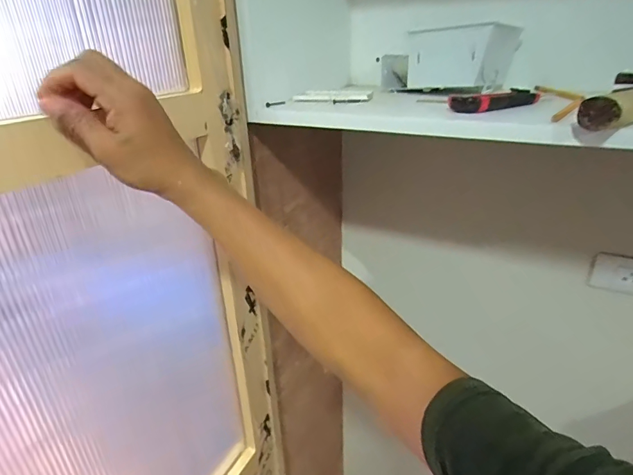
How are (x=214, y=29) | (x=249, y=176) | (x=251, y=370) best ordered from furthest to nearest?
1. (x=251, y=370)
2. (x=249, y=176)
3. (x=214, y=29)

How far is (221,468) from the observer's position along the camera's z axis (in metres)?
0.764

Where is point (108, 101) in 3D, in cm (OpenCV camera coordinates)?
(-16.6, -10.9, 32.9)

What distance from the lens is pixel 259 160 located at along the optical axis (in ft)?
2.178

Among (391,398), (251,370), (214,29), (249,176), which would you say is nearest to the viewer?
(391,398)

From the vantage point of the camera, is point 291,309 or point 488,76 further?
point 488,76

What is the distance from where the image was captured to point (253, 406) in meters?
0.750

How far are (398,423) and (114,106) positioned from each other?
1.137 ft

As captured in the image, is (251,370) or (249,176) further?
(251,370)

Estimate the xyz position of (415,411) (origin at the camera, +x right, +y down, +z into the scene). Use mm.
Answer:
(81, 143, 338)

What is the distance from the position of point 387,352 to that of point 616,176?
479 millimetres

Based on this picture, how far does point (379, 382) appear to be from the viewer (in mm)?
347

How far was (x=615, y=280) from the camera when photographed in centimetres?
75.8

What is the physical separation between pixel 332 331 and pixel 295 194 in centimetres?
46.7

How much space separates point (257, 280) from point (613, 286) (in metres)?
0.734

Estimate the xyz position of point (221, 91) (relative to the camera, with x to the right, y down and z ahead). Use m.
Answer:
(-0.123, -0.190, 0.537)

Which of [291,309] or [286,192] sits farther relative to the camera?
[286,192]

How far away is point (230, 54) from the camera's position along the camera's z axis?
535mm

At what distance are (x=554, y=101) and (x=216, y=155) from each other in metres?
0.515

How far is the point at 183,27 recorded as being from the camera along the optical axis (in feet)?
1.598

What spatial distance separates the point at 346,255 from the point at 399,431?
735mm

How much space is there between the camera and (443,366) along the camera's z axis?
1.110ft

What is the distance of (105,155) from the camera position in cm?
34.8
